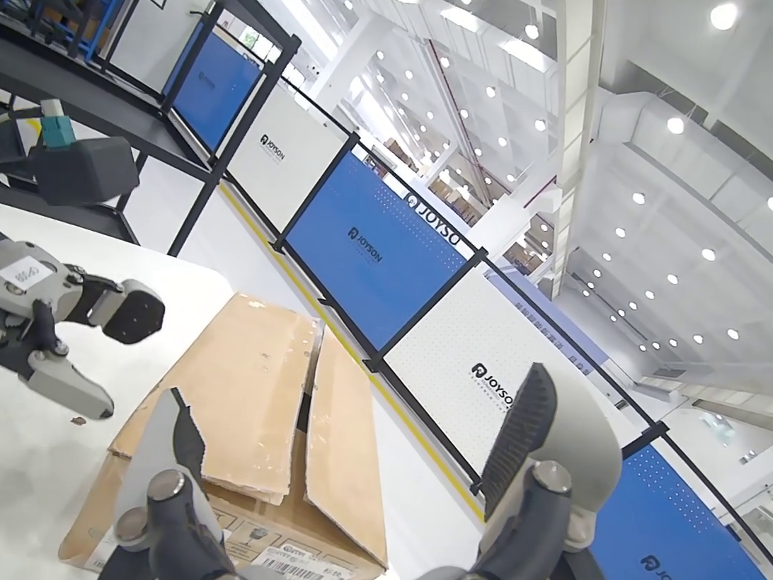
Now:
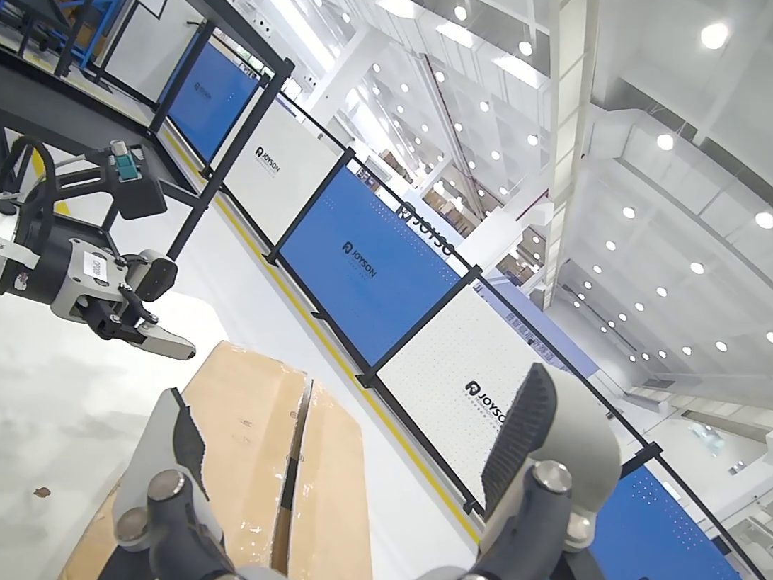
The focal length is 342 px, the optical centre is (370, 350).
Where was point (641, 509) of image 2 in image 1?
[648, 489]
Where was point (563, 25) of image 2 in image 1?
[569, 7]
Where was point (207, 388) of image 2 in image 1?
[228, 325]
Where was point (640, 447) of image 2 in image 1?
[647, 427]
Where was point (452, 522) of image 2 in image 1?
[460, 503]
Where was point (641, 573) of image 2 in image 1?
[647, 552]
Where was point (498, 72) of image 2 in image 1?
[504, 56]
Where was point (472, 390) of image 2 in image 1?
[478, 372]
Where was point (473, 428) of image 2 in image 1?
[479, 410]
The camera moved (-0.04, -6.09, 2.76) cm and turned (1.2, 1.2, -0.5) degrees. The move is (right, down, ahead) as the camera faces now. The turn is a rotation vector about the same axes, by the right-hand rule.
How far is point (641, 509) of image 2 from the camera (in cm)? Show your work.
Same point in image 1: (648, 489)
Lens distortion: too large to triangulate
Estimated depth ≈ 188.6 cm
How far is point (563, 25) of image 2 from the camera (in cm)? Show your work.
Same point in image 1: (569, 7)
Lens distortion: too large to triangulate
Estimated depth ≈ 366.9 cm
